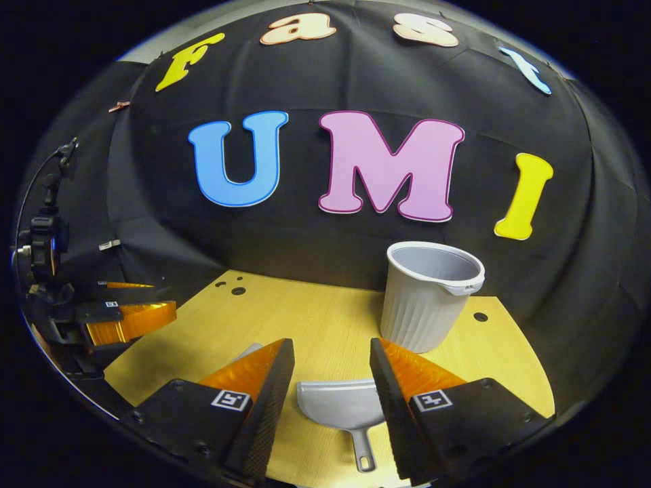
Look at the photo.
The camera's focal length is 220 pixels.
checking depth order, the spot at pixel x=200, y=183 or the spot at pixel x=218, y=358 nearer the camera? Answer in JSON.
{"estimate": "spot at pixel x=218, y=358"}
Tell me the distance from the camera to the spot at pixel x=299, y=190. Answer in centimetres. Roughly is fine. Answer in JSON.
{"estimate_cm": 58}
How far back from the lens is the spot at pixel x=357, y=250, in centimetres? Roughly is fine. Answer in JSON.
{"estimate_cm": 64}
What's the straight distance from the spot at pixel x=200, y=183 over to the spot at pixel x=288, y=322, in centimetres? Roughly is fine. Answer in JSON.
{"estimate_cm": 54}
